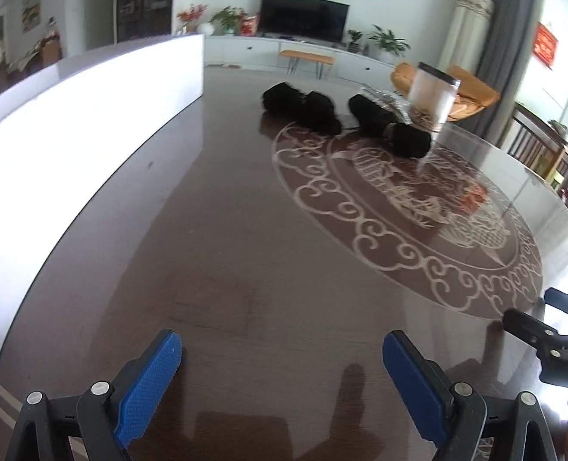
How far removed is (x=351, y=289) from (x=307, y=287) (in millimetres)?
28

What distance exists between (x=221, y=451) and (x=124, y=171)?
0.231 m

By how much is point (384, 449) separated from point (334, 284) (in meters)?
0.100

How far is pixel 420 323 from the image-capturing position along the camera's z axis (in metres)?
0.144

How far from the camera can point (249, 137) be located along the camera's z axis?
0.890 ft

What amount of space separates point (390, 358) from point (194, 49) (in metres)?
0.392

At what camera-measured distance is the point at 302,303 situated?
14.4 cm

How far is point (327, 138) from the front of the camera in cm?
29.6

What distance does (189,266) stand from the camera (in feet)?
0.496

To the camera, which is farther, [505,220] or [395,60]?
[395,60]

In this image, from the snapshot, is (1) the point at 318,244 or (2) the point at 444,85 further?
(2) the point at 444,85

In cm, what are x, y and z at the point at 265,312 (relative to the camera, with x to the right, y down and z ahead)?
(-1.0, 4.4, 13.8)

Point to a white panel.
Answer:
[49, 133]

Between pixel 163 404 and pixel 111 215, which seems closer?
pixel 163 404

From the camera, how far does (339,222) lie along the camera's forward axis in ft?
0.640

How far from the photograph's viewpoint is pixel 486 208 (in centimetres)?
26.5

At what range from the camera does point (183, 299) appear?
13.5cm

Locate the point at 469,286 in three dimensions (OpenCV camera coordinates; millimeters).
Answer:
(148, 40, 171)
